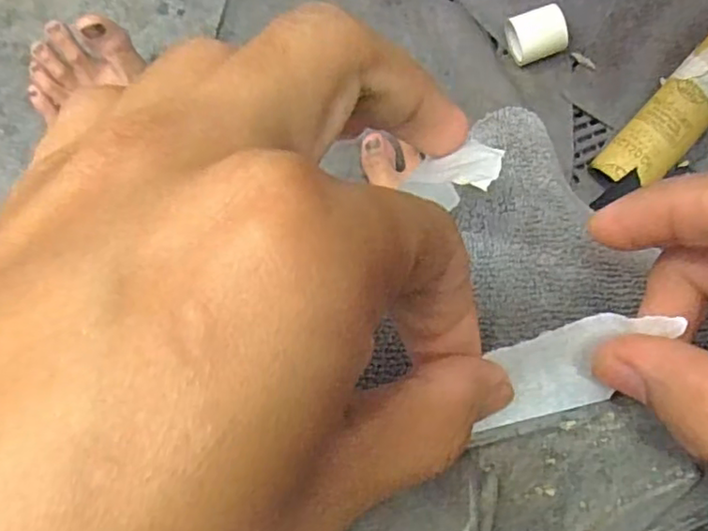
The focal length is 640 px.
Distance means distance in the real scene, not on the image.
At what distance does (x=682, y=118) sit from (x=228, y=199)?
627 mm

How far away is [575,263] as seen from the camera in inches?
6.94

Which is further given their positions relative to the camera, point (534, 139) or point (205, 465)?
point (534, 139)

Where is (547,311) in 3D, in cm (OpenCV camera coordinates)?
(5.3, 1.3, 17.1)

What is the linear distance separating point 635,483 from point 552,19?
0.56 metres

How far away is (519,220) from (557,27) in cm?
50.0

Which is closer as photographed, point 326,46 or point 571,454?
point 326,46

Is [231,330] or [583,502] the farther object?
[583,502]

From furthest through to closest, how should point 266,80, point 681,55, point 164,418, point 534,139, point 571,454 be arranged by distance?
1. point 681,55
2. point 534,139
3. point 571,454
4. point 266,80
5. point 164,418

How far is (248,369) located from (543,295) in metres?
0.11

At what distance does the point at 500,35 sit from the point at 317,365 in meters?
0.64

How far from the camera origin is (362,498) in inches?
4.23

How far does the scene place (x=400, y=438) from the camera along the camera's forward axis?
0.12 meters

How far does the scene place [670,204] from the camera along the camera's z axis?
0.418 feet

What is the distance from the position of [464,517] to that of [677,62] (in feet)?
2.09

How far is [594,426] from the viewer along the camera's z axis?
154 millimetres

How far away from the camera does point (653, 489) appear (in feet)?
0.50

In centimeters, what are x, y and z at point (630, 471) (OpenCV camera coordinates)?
(7.0, 5.3, 15.4)

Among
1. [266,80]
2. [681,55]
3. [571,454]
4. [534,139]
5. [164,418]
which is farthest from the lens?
[681,55]

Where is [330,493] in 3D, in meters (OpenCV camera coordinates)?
(-0.003, 0.035, 0.100)

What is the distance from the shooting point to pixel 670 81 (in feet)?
2.03

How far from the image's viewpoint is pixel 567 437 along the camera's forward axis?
0.504ft

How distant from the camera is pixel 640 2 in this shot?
2.078 feet
